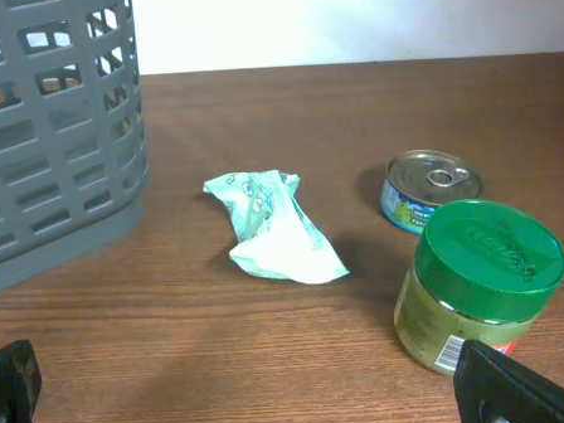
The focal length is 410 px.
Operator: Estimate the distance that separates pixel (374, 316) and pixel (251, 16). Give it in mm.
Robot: around 436 millimetres
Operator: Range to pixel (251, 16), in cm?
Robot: around 54 centimetres
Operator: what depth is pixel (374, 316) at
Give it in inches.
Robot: around 11 inches
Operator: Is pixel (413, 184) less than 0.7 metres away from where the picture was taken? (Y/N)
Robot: Y
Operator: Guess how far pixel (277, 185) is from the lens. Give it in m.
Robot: around 0.31 metres
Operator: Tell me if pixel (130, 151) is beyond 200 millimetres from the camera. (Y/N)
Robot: Y
